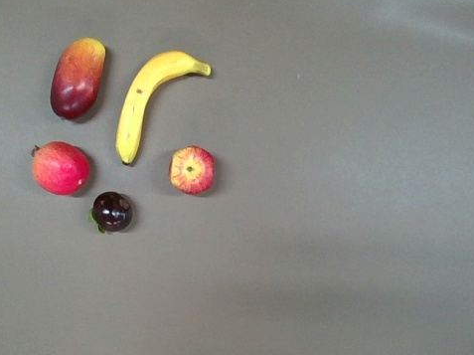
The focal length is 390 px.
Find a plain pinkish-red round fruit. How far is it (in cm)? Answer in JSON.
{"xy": [60, 165], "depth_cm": 54.4}
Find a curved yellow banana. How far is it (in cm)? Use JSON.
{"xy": [172, 64], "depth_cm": 55.8}
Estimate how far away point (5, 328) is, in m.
0.639
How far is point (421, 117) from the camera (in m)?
0.589
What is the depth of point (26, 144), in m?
0.606
